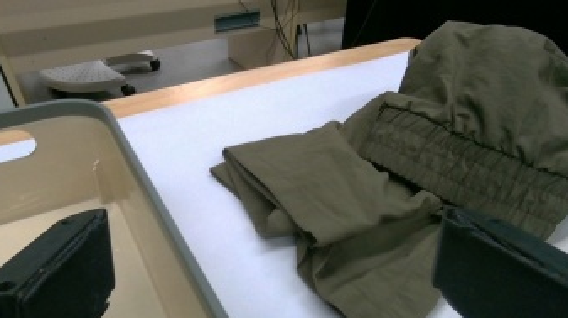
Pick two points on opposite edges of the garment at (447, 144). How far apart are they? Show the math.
Real span ~ 25.1 cm
Opposite edges: (297, 261), (562, 56)
Span in the image = sqrt((562 - 297)**2 + (261 - 56)**2) = 335 px
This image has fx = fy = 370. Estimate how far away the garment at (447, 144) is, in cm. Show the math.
Depth = focal length * real span / span in the image = 370 * 25.1 / 335 = 27.7 cm
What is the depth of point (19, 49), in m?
1.221
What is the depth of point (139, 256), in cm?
26.4
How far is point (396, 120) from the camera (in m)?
0.298
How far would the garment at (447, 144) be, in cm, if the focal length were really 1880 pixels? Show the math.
Depth = focal length * real span / span in the image = 1880 * 25.1 / 335 = 140.9 cm
